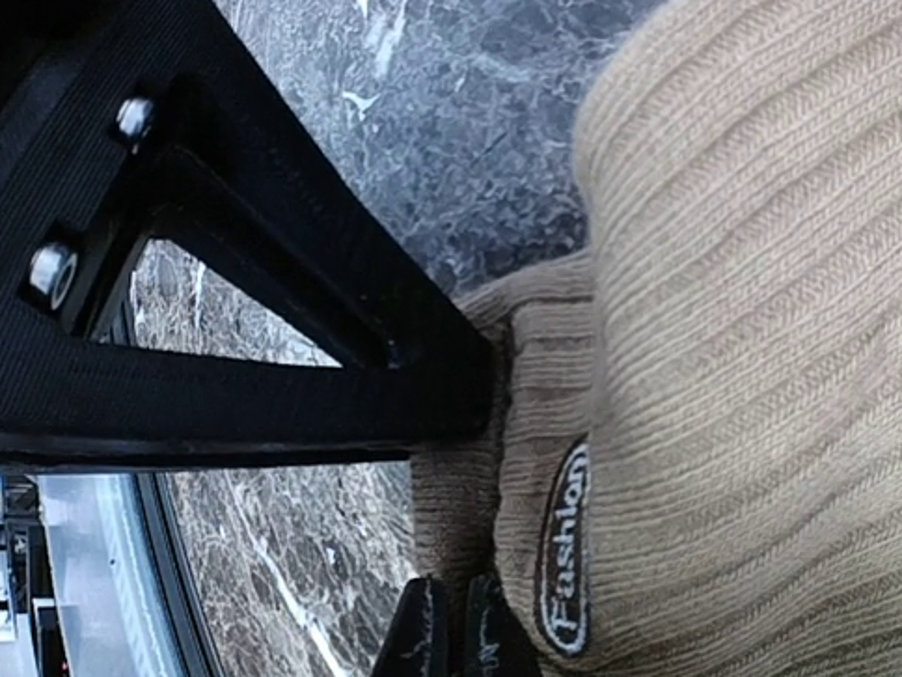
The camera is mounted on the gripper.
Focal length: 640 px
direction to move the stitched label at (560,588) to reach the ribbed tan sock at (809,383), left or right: right
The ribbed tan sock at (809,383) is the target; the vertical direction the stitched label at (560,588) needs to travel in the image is up.
